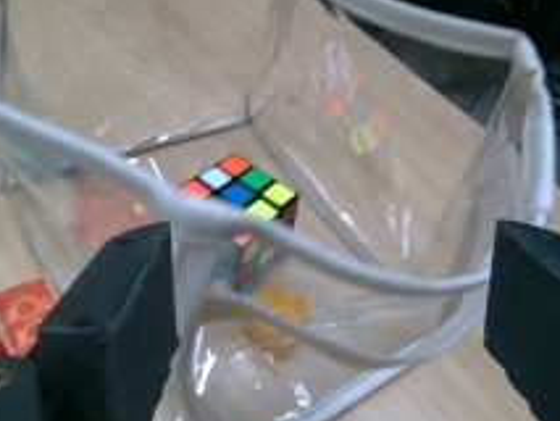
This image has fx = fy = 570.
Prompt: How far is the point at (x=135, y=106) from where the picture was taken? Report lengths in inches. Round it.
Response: Measured from the camera, the point at (x=135, y=106) is 19 in away.

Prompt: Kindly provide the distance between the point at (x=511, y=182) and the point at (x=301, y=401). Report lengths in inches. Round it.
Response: The 3D distance between the point at (x=511, y=182) and the point at (x=301, y=401) comes to 7 in.

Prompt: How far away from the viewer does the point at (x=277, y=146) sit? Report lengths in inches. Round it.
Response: The camera is separated from the point at (x=277, y=146) by 18 in.

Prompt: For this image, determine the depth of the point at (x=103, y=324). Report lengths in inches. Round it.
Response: The camera sees the point at (x=103, y=324) at a depth of 3 in.

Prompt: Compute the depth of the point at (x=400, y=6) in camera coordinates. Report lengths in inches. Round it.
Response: Relative to the camera, the point at (x=400, y=6) sits at a depth of 9 in.

